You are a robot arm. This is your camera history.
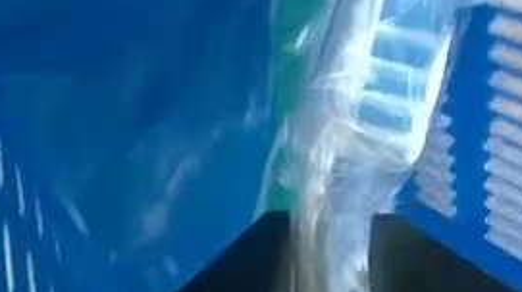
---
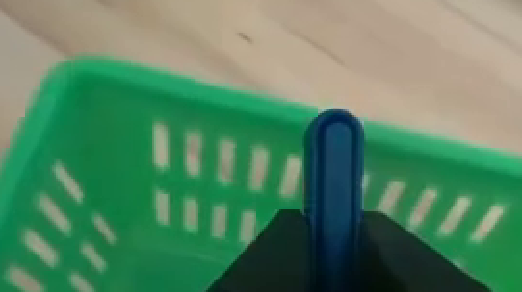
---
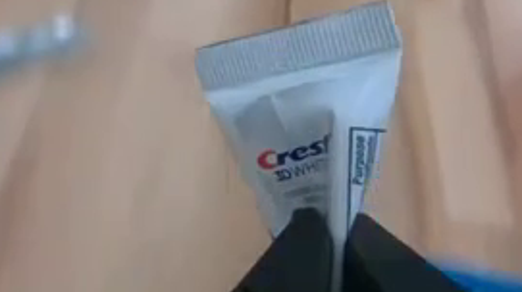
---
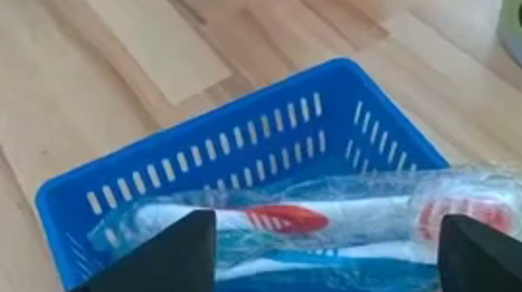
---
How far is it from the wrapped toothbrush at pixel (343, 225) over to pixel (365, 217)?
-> 1.0 cm.
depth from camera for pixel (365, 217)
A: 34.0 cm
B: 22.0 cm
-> B
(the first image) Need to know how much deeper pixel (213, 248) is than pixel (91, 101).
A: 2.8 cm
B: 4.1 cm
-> B
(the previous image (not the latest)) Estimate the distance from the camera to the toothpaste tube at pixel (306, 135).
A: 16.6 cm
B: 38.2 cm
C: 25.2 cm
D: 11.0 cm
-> D
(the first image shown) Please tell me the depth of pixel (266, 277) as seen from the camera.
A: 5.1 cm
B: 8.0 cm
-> B
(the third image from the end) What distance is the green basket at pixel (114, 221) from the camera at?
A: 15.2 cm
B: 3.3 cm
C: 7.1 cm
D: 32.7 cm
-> A
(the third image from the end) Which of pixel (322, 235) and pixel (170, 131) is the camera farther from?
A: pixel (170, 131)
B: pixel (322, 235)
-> A
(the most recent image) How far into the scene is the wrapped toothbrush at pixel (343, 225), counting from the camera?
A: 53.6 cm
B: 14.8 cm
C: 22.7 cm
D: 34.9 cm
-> C
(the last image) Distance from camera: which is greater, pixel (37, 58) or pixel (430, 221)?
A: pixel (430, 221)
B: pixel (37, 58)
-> B
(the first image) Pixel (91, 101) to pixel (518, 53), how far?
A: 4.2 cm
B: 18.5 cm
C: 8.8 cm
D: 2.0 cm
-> C
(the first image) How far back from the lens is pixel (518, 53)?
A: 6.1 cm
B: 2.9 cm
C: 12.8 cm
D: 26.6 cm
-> C
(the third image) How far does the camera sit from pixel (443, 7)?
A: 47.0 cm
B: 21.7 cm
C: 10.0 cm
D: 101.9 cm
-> A
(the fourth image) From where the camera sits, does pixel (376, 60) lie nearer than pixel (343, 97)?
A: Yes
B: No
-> B
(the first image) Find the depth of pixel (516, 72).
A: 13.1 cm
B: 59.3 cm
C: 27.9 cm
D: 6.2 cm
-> A
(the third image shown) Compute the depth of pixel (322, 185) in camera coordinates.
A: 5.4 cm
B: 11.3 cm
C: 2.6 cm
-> B
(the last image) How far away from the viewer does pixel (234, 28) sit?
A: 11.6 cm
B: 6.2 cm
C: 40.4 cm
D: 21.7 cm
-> C
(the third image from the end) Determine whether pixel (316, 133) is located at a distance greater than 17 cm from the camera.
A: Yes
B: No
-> B
